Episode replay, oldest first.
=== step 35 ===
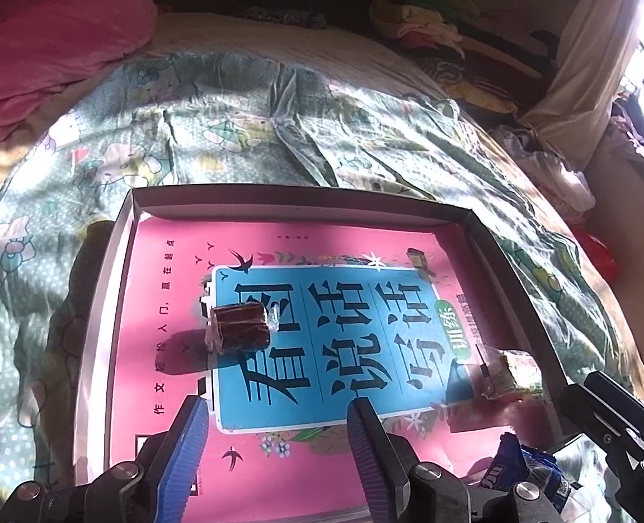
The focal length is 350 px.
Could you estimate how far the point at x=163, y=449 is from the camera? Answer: In this image, the depth of the point at x=163, y=449 is roughly 7.4 cm.
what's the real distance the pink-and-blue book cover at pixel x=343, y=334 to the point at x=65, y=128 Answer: distance from the pink-and-blue book cover at pixel x=343, y=334 to the point at x=65, y=128 is roughly 40.5 cm
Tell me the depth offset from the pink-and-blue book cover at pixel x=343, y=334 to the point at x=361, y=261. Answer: How much farther the point at x=361, y=261 is than the pink-and-blue book cover at pixel x=343, y=334 from the camera: 5.0 cm.
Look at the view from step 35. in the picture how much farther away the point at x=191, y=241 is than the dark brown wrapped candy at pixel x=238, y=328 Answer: The depth gap between the dark brown wrapped candy at pixel x=238, y=328 and the farther point at x=191, y=241 is 5.9 cm.
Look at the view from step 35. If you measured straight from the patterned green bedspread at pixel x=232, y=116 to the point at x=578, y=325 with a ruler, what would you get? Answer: From the patterned green bedspread at pixel x=232, y=116 to the point at x=578, y=325 it is 46.2 cm.
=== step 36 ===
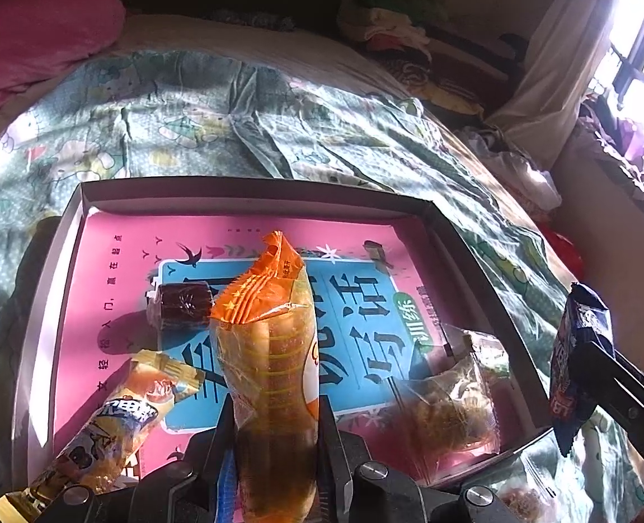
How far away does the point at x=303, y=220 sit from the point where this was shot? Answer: Looking through the camera, the point at x=303, y=220 is about 27.9 cm away.
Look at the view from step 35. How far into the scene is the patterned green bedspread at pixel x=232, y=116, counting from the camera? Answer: The scene depth at the patterned green bedspread at pixel x=232, y=116 is 39.8 cm.
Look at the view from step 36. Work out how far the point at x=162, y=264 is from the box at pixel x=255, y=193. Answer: A straight line from the point at x=162, y=264 to the box at pixel x=255, y=193 would be 9.2 cm long.
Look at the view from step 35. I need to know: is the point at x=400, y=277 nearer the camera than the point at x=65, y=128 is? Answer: Yes
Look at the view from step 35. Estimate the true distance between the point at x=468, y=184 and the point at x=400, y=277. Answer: The point at x=468, y=184 and the point at x=400, y=277 sit about 26.6 cm from each other.
